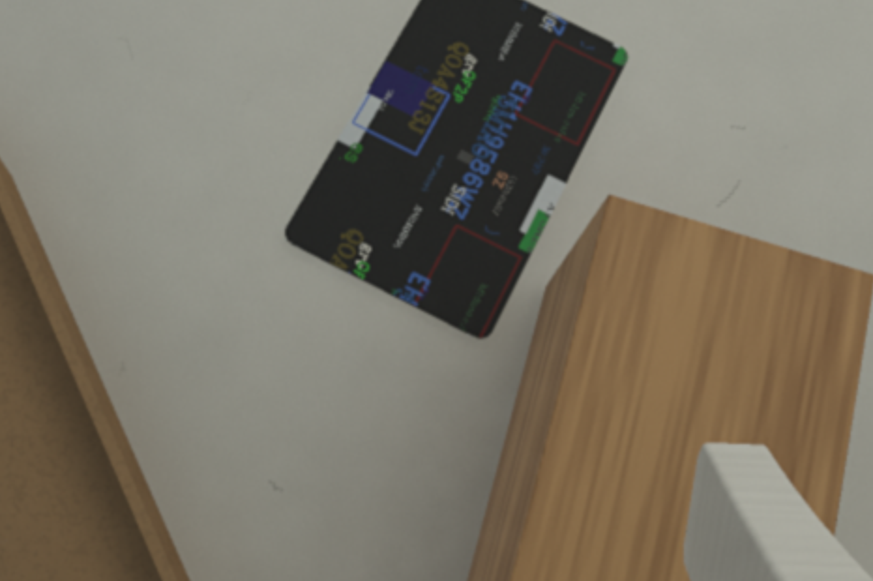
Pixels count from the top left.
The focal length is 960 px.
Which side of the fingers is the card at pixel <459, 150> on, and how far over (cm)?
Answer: Right: 1.5 cm
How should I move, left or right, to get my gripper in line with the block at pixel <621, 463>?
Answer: Right
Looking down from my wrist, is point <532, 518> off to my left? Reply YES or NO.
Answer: NO
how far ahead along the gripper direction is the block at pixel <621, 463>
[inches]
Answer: Approx. 2.0 in
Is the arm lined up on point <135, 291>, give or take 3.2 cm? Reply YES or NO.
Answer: NO
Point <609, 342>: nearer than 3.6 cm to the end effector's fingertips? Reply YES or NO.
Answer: NO
